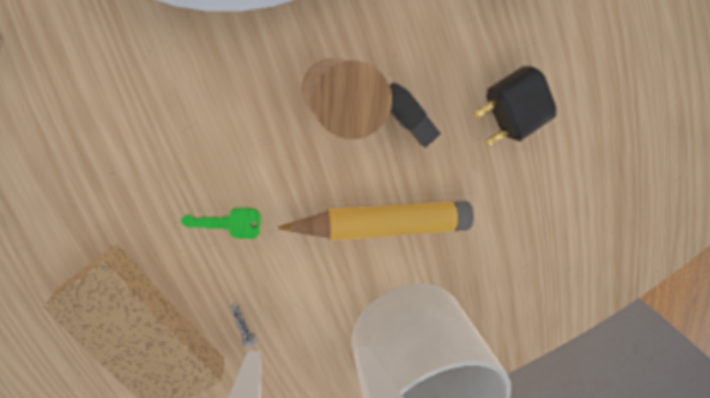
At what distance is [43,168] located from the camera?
0.214 metres

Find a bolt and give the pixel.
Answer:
(243, 327)

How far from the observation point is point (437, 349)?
0.226m

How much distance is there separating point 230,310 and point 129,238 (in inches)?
3.21

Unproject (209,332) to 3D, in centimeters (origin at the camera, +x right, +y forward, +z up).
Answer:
(-9.7, 27.4, -9.2)

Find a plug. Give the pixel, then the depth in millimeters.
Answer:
(413, 115), 230 millimeters

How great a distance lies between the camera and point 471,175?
272 mm

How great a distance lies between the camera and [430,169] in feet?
0.870

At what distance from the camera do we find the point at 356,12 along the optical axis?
0.738ft

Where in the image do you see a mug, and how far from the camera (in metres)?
[428,345], 0.230 metres

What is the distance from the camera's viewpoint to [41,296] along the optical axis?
0.240 meters

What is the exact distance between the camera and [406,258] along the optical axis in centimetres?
28.3

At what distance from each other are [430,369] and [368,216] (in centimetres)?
9.3

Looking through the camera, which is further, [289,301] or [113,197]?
[289,301]

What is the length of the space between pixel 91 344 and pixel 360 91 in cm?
22.8

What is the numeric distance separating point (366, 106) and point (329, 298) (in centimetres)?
14.5

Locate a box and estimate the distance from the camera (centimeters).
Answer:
(136, 332), 23.5 centimeters

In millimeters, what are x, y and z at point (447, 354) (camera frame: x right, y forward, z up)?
(52, 221, -83)

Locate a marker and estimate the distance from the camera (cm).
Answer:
(385,221), 25.0 cm

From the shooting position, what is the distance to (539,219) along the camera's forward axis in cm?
29.6

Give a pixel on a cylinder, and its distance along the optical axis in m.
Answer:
[346,96], 0.181 m
